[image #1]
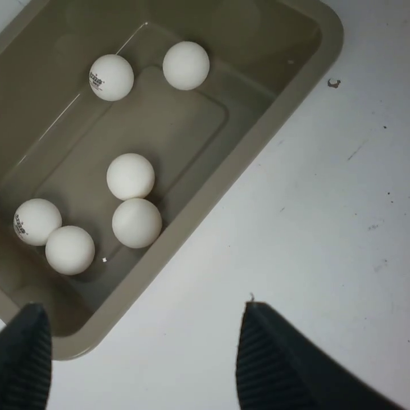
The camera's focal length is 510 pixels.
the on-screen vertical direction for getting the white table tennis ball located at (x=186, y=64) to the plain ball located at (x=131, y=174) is down
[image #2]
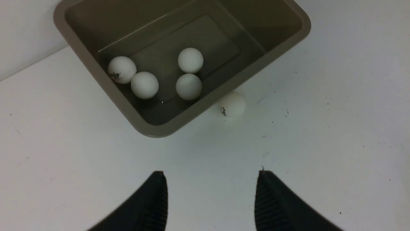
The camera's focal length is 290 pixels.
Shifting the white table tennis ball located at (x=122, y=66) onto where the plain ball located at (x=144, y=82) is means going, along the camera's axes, 31 millimeters to the right, 22 millimeters down and 6 millimeters forward.
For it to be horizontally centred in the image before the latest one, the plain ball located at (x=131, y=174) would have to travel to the right.
